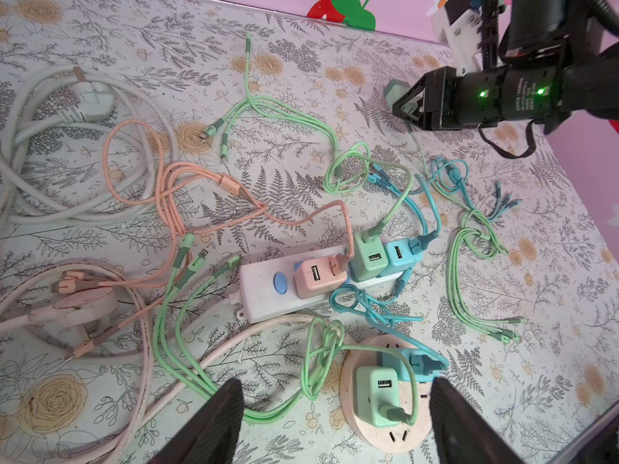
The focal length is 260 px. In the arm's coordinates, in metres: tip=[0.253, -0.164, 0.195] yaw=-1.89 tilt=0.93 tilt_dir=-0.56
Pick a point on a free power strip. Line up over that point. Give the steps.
Free power strip: pixel (268, 303)
Going straight down, the gripper lands at: (277, 379)
Error right in the picture ≈ -0.018 m
Error up in the picture ≈ 0.061 m
Picture right, in the arm's axes = (cos(yaw), sin(yaw)) = (cos(-1.89), sin(-1.89)) = (-0.314, -0.949)
Picture up, in the arm's axes = (-sin(yaw), cos(yaw)) = (0.949, -0.314)
Move = error right * picture right + error up * picture up = -0.018 * (-0.314, -0.949) + 0.061 * (0.949, -0.314) = (0.064, -0.002) m
Goal = tip + move = (0.253, -0.164) + (0.064, -0.002) = (0.317, -0.166) m
Distance to move = sqrt(0.064^2 + (-0.002)^2) = 0.064 m
Lined up before moving (within 0.02 m)? 0.064 >= 0.02, so no
